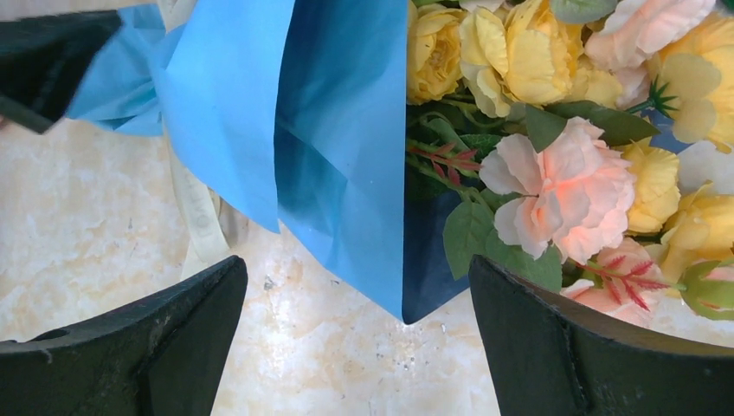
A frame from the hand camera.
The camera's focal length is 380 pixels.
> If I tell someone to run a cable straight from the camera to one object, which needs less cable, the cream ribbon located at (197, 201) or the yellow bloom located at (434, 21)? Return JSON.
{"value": "the yellow bloom"}
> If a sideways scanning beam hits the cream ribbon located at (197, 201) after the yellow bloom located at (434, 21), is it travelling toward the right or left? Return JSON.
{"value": "left"}
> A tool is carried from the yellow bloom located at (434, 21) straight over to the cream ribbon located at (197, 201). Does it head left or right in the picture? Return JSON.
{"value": "left"}
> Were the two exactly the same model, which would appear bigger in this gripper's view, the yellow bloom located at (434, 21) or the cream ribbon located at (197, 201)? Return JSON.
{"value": "the yellow bloom"}
